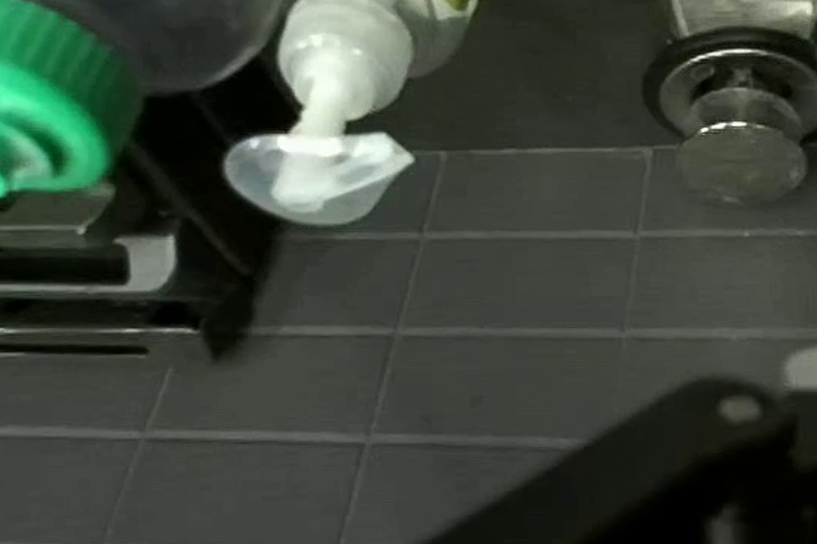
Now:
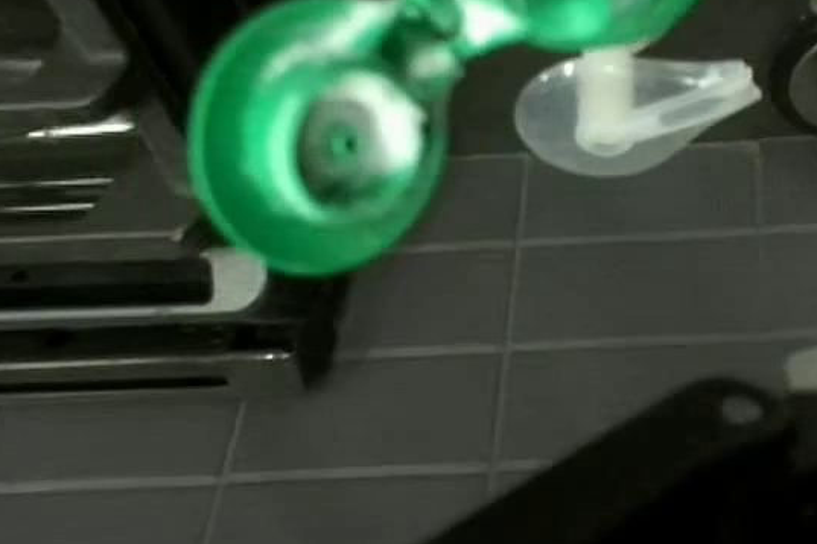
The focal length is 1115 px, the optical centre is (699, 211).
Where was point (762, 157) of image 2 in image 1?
[652, 163]
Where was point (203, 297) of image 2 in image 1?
[121, 278]
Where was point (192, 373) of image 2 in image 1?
[118, 342]
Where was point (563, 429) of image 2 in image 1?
[435, 409]
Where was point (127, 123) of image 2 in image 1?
hidden
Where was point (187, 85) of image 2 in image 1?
hidden
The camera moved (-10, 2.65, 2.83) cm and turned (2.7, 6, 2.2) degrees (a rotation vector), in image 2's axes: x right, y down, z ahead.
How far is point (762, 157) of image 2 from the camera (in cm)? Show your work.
In image 1: (652, 163)
Lens distortion: small
With the camera's turn undone = (652, 163) rotated by (-2.7, -6, -2.2) degrees = (533, 220)
Shift in x = 533 - 762 = -229 px
Pixels from centre = 533 - 699 = -166 px
Depth = (focal length * move right - pixels from centre * move ahead) / shift = (1115 * (-10) - (-166) * 2.83) / (-229) = (-11150 - (-469.78)) / (-229) = -10680.22 / (-229) = 46.6 cm
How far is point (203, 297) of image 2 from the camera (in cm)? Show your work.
In image 1: (121, 278)
Lens distortion: small
With the camera's turn undone = (121, 278) rotated by (-2.7, -6, -2.2) degrees = (-35, 363)
Shift in x = -35 - 203 = -238 px
Pixels from centre = -35 - 699 = -734 px
Depth = (focal length * move right - pixels from centre * move ahead) / shift = (1115 * (-10) - (-734) * 2.83) / (-238) = (-11150 - (-2077.22)) / (-238) = -9072.78 / (-238) = 38.1 cm
